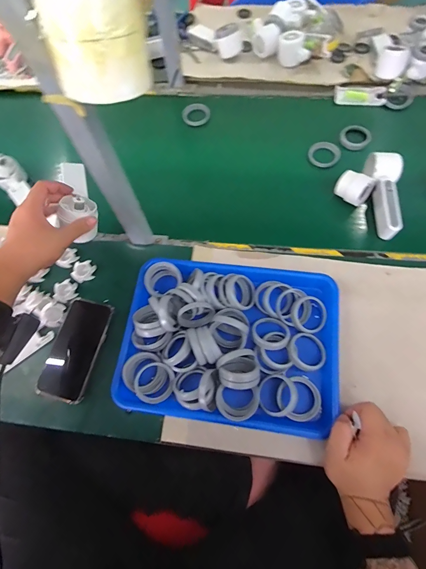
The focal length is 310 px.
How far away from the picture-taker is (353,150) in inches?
26.95

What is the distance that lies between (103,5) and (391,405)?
59.4 cm

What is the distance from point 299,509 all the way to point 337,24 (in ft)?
3.62

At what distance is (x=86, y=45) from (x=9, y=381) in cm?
51.1

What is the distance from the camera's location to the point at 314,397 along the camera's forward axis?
45.9 centimetres

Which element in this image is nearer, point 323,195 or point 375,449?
point 375,449

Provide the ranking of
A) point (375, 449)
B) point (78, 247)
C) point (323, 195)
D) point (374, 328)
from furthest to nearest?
point (323, 195) → point (78, 247) → point (374, 328) → point (375, 449)

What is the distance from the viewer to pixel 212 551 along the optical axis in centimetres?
52.3

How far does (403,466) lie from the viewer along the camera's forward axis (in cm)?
40.6

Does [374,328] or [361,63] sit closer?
[374,328]

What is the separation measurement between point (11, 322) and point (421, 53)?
969 millimetres

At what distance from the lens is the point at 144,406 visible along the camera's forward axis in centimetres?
47.2

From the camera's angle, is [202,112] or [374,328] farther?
[202,112]

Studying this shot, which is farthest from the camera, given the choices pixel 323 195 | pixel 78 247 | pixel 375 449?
pixel 323 195

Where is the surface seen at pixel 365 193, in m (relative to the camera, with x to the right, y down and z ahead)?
(0.296, -0.177, 0.603)

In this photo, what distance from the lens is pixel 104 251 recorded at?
599 mm

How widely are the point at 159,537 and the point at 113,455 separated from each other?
0.528ft

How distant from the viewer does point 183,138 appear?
752 mm

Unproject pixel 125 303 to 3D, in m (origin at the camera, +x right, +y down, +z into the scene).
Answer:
(-0.162, 0.036, 0.574)

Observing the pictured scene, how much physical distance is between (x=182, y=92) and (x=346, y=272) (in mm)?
604

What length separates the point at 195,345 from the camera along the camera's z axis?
0.47 meters

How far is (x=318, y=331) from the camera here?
19.88 inches

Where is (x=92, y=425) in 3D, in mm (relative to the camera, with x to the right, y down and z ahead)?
(-194, 226, 500)
